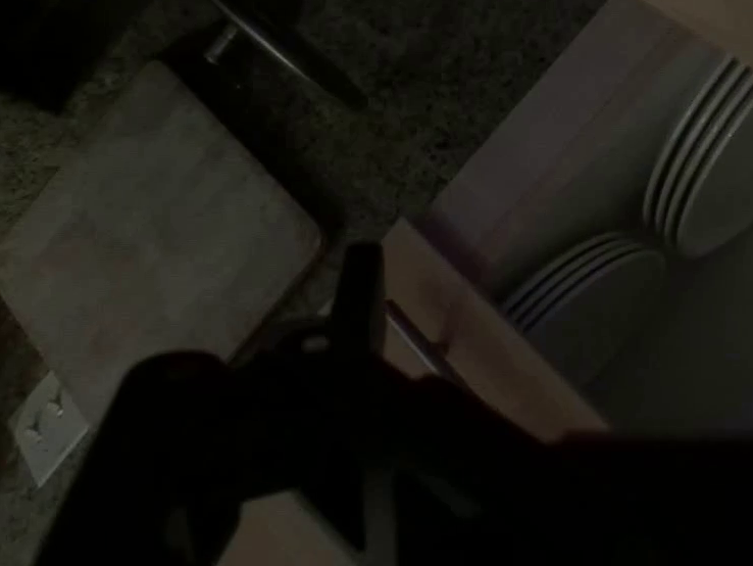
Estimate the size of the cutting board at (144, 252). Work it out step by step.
True size ~ 37.6 cm
Edge pixels: (41, 353), (247, 152)
Apparent size = sqrt((247 - 41)**2 + (353 - 152)**2) = 288 px
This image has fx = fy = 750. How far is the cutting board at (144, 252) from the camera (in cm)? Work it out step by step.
Distance from the camera = focal length * true size / apparent size = 750 * 37.6 / 288 = 97.9 cm
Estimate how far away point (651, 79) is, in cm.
49.6
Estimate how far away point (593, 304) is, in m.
0.538
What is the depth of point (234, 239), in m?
0.888
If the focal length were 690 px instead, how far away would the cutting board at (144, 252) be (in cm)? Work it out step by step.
Distance from the camera = focal length * true size / apparent size = 690 * 37.6 / 288 = 90.1 cm
